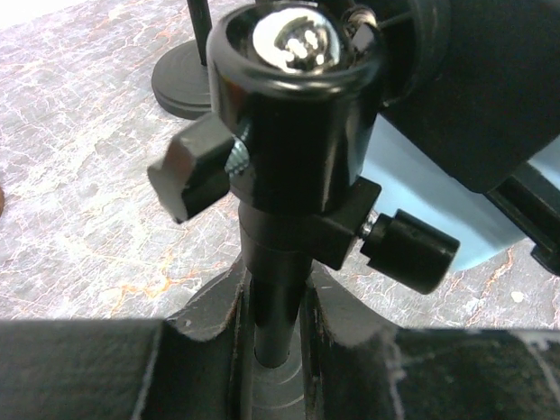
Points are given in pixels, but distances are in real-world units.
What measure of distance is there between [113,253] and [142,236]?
2.1cm

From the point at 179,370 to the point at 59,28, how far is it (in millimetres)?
487

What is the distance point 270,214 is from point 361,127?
0.082 ft

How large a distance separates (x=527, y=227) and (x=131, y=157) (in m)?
0.275

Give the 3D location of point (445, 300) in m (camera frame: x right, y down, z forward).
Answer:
(0.099, 0.054, 0.209)

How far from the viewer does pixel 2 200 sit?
25.9 cm

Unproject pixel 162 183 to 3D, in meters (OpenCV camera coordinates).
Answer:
(-0.020, -0.005, 0.062)

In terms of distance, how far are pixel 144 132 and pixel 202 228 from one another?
11.5 centimetres

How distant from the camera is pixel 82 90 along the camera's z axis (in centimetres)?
33.8

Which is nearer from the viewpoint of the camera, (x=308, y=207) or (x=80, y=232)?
(x=308, y=207)

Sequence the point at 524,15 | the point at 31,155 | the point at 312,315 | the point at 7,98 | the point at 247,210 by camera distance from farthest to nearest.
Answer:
the point at 7,98 → the point at 31,155 → the point at 312,315 → the point at 247,210 → the point at 524,15

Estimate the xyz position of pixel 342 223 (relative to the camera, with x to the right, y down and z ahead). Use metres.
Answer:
(0.013, 0.003, 0.073)

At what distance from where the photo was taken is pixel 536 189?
0.243 ft

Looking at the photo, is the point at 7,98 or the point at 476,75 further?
the point at 7,98

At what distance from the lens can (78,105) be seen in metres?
0.324

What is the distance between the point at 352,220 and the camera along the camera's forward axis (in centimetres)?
7.4

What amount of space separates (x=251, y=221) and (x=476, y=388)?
56mm

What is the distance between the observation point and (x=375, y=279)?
218 mm

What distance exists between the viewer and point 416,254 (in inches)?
2.93

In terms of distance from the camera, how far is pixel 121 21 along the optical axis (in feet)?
1.355

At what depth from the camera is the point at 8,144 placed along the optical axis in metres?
0.297

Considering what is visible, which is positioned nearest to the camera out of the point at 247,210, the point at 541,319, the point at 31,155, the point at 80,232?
the point at 247,210

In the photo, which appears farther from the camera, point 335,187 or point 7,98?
point 7,98
